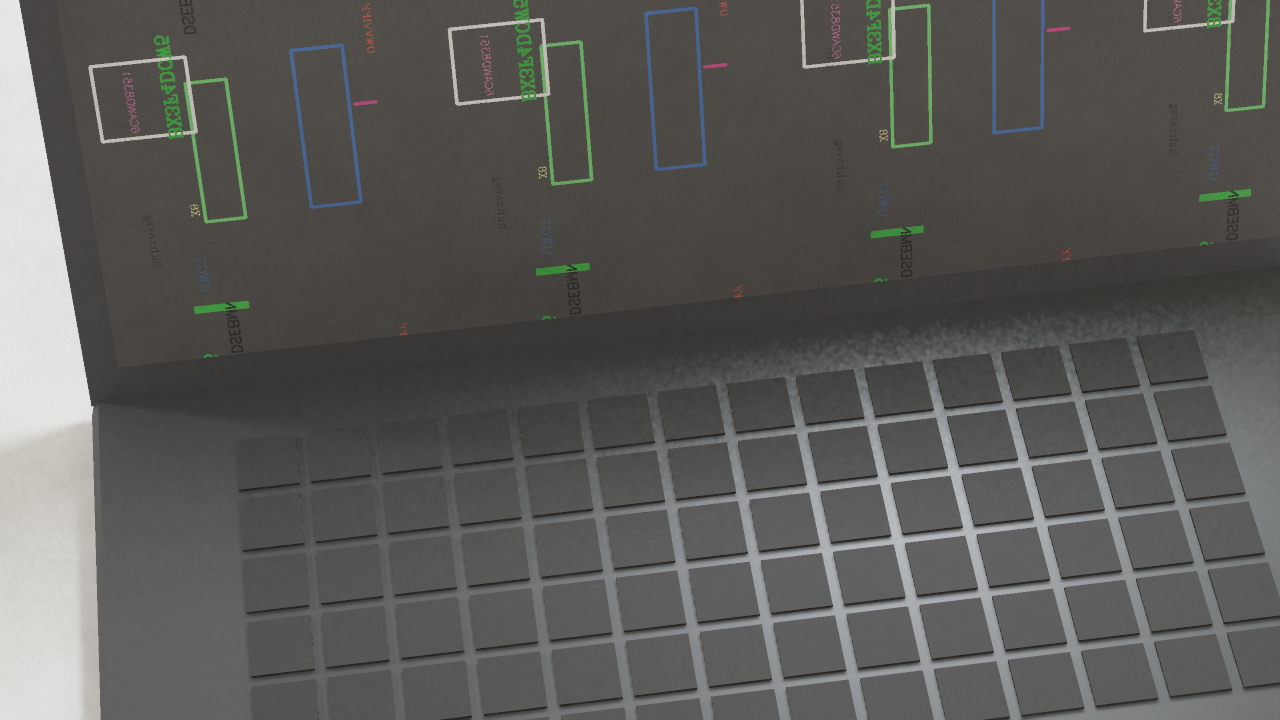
[request] Depth estimate for pixel (709, 631), please. Tell me briefly.
[reply] 71.0 centimeters from the camera.
[request] What is the distance between the camera and pixel (661, 128)? Tell me briefly.
[reply] Depth: 73.7 centimeters.
[request] Guess how far the laptop at pixel (676, 355) is from the lens. Tell me briefly.
[reply] Estimated at 76.3 centimeters.
[request] Does pixel (1188, 226) sit beyond the 36 centimeters mark from the camera?
[reply] Yes.
